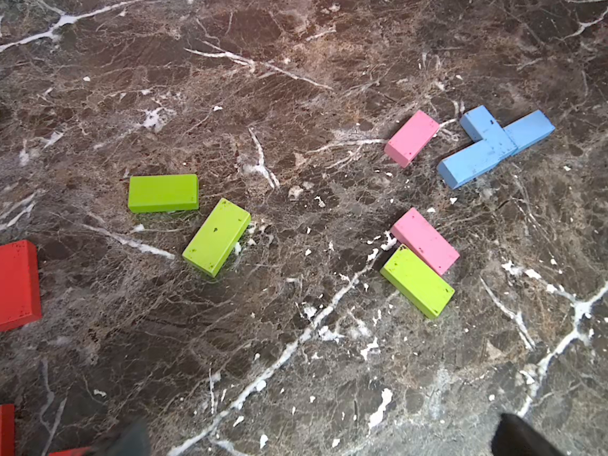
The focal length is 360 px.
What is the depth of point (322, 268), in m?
0.33
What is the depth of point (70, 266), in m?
0.30
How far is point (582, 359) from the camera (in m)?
0.32
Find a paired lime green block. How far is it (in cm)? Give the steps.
Location: (407, 272)
Edge pixels: (391, 257), (444, 306)
Size in pixels = √((444 − 391)² + (306 − 257)²) = 72 px
True size ≈ 6.0 cm
Depth = focal length × true size / size in pixels = 360 × 6.0 / 72 = 30.0 cm
